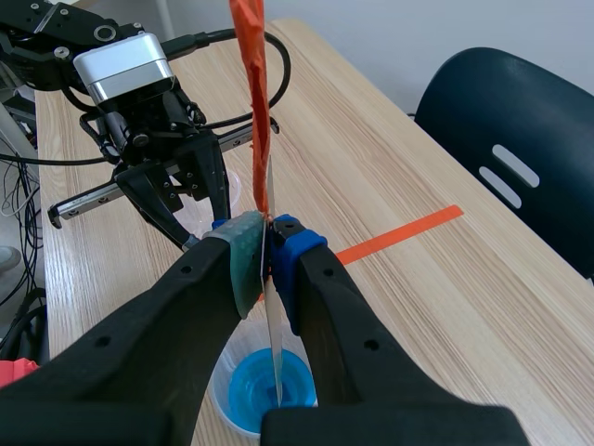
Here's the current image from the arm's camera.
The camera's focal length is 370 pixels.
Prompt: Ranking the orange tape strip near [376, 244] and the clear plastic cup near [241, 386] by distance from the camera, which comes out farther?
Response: the orange tape strip

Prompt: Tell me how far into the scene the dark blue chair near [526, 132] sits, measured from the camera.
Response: approximately 56cm

